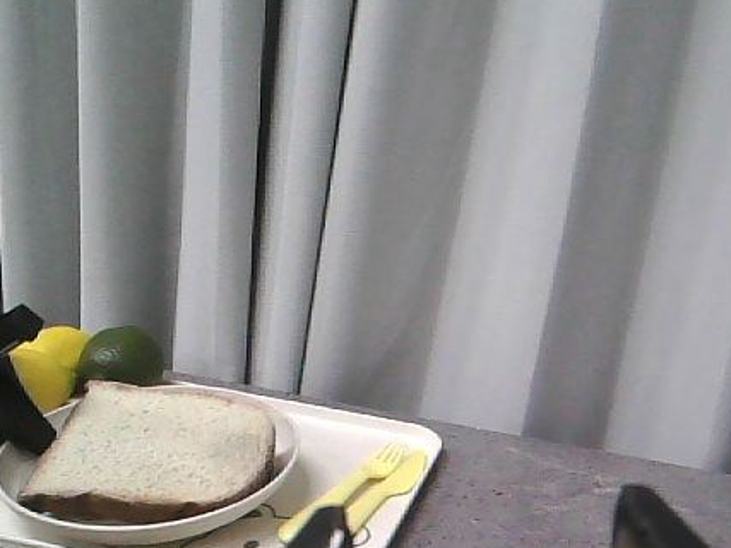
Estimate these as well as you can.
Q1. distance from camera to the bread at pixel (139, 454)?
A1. 55.8 centimetres

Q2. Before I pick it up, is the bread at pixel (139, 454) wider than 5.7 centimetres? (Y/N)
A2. Y

